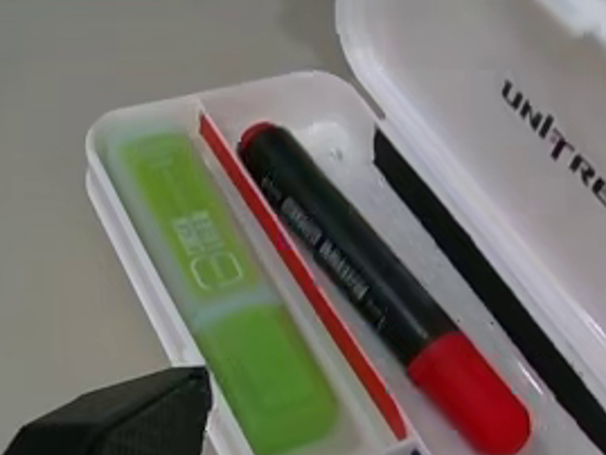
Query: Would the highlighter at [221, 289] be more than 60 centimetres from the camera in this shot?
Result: No
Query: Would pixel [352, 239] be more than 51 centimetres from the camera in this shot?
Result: No
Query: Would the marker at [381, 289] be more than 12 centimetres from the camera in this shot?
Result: Yes
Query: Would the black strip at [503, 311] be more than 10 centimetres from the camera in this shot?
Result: Yes
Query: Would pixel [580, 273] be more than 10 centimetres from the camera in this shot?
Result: Yes
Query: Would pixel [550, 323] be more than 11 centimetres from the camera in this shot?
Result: Yes
